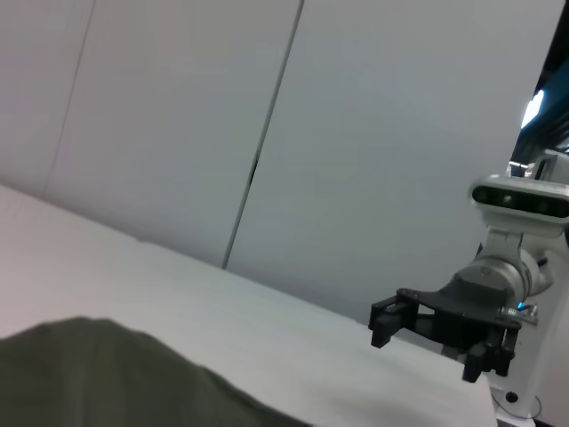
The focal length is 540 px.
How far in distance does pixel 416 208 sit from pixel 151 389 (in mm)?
555

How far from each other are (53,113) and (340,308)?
62.6cm

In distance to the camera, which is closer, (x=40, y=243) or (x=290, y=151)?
(x=40, y=243)

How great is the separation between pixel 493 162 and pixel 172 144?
52.3 centimetres

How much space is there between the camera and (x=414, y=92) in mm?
826

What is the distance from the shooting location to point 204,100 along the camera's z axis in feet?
3.014

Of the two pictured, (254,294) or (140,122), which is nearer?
(254,294)

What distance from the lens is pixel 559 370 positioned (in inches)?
85.88

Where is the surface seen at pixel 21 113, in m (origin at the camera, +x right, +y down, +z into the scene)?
(-0.479, -0.194, 1.022)

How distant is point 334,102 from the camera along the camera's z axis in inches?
33.79

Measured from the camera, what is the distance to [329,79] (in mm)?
858

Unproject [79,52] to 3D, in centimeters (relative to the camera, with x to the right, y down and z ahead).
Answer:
(-35.6, -29.6, 98.1)

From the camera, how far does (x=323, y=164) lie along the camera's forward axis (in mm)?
870

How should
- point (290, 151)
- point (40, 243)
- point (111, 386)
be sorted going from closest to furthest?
point (111, 386), point (40, 243), point (290, 151)

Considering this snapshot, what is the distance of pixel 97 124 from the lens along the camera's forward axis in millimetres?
980

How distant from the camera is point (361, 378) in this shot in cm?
60.4

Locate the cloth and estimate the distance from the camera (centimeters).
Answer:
(108, 374), 40.5 centimeters

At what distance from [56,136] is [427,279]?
2.307 ft
